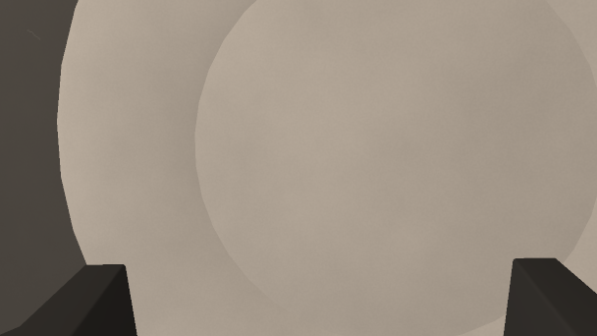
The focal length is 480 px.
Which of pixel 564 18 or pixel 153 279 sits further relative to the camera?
pixel 153 279

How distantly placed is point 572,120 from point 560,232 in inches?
1.55

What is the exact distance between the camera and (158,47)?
0.601 feet

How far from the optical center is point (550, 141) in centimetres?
16.4

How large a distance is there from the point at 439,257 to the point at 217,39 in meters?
0.118

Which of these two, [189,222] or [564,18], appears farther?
[189,222]

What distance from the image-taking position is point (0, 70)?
21.1 centimetres

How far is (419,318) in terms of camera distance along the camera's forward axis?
0.183m

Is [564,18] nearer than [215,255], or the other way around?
[564,18]

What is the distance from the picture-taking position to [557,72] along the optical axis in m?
0.160

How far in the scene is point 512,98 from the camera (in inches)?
6.48

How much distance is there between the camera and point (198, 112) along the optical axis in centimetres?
19.0

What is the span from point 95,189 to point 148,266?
0.038m

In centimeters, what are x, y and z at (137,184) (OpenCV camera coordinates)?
(-6.5, 0.7, 19.3)

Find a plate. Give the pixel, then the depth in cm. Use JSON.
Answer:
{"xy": [340, 155], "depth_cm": 18.1}

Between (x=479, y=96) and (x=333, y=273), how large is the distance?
0.086 m

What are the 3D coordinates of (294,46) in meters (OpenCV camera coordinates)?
(-0.002, -0.045, 0.178)

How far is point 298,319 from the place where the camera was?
0.636ft
